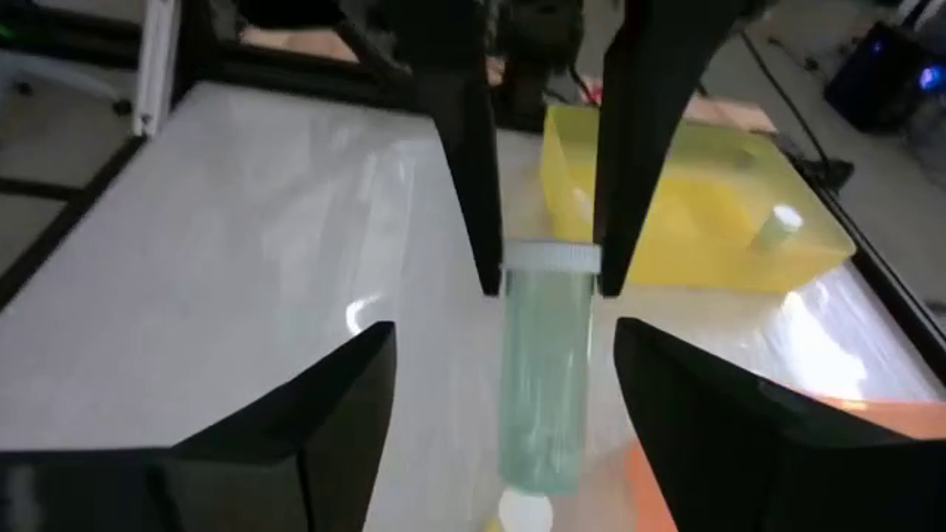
Input: Please tell me how long the small bottle at pixel (x=550, y=268) is.
Output: 6.5 cm
Input: The small bottle at pixel (x=550, y=268) width?
Output: 2.2 cm
Input: quick check: the yellow bin at pixel (x=730, y=178) or the small bottle at pixel (x=550, y=268) closer to cam?
Output: the small bottle
